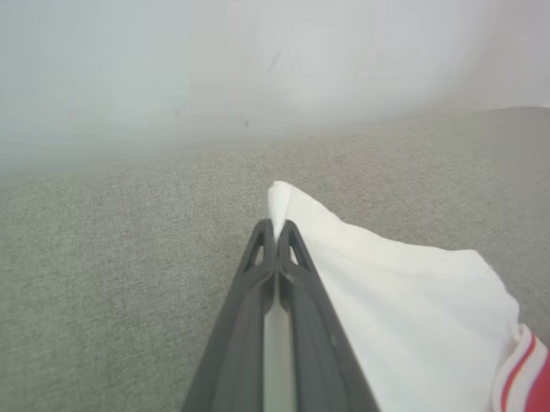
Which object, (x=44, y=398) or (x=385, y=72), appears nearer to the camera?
(x=44, y=398)

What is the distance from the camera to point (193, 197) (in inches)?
7.45

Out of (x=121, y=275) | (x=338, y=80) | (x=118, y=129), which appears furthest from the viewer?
(x=338, y=80)

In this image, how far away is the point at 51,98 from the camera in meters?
0.271

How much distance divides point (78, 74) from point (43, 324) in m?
0.250

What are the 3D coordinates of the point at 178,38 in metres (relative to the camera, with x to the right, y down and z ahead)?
(-0.098, -0.169, 0.287)

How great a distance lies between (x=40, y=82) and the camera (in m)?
0.258

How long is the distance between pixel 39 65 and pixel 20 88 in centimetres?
3.0

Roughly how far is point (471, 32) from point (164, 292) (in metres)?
0.579

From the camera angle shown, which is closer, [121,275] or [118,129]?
[121,275]

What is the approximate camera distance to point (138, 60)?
0.284 m

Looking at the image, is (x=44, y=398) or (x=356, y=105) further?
(x=356, y=105)

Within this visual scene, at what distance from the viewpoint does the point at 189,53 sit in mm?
301

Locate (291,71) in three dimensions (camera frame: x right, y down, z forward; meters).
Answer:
(0.021, -0.172, 0.370)

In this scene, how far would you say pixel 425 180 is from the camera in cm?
24.4

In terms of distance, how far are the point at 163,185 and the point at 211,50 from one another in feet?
0.633

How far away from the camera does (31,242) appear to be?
0.477 ft

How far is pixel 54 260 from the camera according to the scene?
0.140 m

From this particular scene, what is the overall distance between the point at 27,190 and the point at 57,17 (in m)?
0.165

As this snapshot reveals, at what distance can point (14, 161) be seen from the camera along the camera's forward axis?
0.292 meters

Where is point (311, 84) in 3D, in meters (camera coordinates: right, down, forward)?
(0.050, -0.167, 0.397)

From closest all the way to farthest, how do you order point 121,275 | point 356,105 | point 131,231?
point 121,275 < point 131,231 < point 356,105
